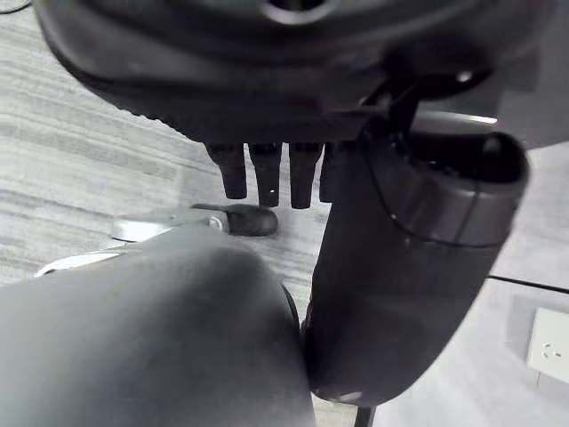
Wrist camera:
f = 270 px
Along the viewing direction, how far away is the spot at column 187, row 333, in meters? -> 0.064 meters.
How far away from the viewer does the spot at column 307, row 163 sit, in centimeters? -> 11.8 centimeters.
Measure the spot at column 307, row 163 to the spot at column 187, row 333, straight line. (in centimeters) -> 8.1 centimeters.
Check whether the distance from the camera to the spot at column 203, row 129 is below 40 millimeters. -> No.
